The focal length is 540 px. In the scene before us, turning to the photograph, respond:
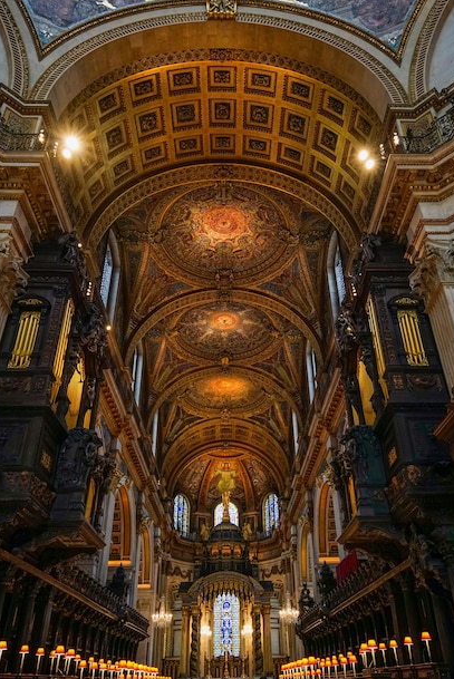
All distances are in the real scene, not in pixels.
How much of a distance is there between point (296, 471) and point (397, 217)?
19.3 meters

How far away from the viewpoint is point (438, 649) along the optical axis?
386 inches

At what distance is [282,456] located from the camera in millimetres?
35309

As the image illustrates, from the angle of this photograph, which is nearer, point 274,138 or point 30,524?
point 30,524

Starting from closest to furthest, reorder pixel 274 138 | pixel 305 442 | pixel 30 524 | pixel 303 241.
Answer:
pixel 30 524
pixel 274 138
pixel 303 241
pixel 305 442

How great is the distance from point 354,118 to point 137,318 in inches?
482

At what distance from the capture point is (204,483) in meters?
42.2

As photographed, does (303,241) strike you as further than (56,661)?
Yes

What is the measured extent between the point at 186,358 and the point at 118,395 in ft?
32.7

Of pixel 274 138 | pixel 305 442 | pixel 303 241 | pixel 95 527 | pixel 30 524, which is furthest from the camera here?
pixel 305 442

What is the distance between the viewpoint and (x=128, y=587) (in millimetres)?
21913

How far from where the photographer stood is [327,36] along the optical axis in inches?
548

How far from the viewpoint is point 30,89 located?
1283 cm

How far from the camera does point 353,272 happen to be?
14.4 meters

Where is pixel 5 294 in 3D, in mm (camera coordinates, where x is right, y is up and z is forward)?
(-4443, 893, 10880)

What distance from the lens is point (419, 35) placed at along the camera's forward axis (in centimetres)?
1320

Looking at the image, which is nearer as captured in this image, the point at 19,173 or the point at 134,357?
the point at 19,173

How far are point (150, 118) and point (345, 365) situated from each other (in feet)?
30.0

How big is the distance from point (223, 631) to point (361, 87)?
34.5 meters

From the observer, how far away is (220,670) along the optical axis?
112 ft

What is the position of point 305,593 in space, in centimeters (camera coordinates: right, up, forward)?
(358, -1165, 2488)

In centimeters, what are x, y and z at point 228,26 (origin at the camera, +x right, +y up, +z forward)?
(3, 828, 1433)

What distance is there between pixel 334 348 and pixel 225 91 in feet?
31.5
